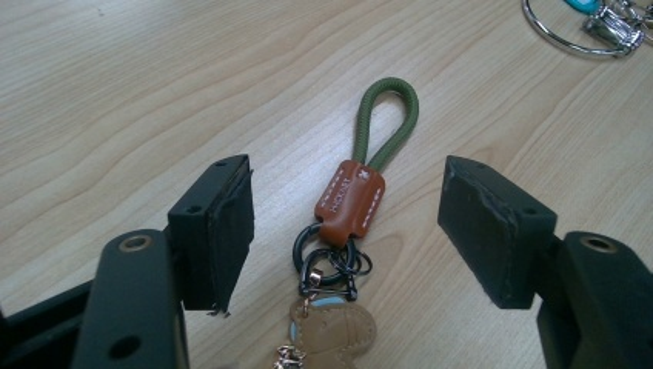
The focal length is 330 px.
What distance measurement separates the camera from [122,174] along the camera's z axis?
0.506 ft

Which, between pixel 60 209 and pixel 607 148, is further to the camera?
pixel 607 148

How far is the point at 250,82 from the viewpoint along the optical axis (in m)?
0.19

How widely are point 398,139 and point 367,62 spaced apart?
0.196 feet

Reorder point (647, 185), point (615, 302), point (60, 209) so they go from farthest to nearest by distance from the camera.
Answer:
point (647, 185)
point (60, 209)
point (615, 302)

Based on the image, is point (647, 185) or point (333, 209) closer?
point (333, 209)

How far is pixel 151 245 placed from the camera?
70mm

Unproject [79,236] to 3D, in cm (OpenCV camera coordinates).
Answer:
(-10.4, 2.2, 14.1)

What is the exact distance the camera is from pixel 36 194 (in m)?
0.15

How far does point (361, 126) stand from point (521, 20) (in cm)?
16.4

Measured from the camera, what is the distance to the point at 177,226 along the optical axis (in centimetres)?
7.2

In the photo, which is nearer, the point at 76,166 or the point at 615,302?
the point at 615,302

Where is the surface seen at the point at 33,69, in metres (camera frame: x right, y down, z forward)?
(-0.152, -0.060, 0.173)

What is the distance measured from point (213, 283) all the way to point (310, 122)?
4.67 inches

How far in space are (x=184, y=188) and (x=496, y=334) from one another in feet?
0.51

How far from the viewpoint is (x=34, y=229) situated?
13.9 cm

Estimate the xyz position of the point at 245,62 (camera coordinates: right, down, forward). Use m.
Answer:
(-0.046, -0.070, 0.192)

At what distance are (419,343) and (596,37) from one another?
10.17 inches

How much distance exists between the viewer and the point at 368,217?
15.2 centimetres

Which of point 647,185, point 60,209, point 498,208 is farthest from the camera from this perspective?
point 647,185

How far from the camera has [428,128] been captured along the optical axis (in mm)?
187

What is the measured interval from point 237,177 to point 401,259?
9.1 cm

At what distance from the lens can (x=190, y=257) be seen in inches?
2.93
